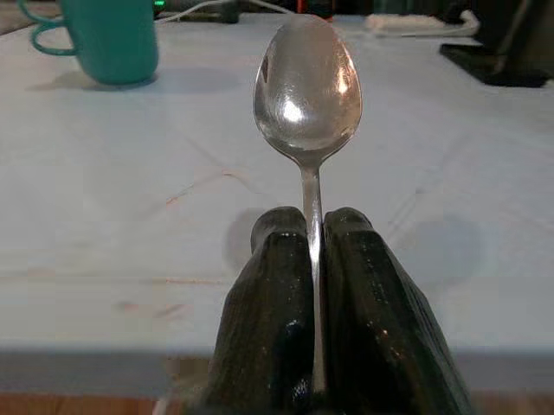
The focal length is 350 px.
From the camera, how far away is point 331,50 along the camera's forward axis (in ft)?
0.406

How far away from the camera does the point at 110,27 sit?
29.8cm

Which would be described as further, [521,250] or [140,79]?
[140,79]

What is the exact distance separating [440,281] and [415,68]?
330 millimetres

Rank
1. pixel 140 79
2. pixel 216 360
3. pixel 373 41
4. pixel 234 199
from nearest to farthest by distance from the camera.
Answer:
pixel 216 360, pixel 234 199, pixel 140 79, pixel 373 41

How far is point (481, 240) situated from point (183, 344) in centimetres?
14.4

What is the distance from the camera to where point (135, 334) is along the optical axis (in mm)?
127

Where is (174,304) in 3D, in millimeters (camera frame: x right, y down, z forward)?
(-40, 40, 137)

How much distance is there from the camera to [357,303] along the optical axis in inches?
2.43

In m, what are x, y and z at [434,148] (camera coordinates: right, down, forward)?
(0.111, -0.039, 0.245)

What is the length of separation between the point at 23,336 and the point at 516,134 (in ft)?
1.070

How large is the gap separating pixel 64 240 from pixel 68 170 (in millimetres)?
65

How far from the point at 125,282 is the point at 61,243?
4.3 centimetres

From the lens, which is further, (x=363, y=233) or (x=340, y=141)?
(x=340, y=141)

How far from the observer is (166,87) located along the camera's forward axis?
1.070ft

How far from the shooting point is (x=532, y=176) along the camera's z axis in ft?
0.718

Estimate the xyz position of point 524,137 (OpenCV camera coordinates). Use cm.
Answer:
(18.8, -5.0, 26.5)

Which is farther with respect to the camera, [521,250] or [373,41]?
[373,41]

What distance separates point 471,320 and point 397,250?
0.135ft

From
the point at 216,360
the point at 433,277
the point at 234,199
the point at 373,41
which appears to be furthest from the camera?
the point at 373,41

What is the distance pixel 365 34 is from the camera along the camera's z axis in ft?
1.773

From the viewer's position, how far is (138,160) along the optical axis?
8.71 inches

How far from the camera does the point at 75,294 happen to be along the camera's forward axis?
0.140m
